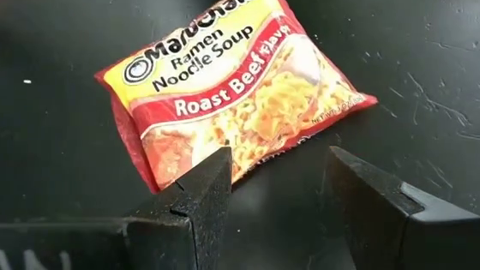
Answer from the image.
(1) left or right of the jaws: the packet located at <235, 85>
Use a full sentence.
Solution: Relative to the end effector, the packet located at <235, 85> falls on the left.
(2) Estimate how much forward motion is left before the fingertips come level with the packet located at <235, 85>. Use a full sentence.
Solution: Counting only the direction the gripper points, the packet located at <235, 85> is ahead of the jaw tips by 5.9 cm.
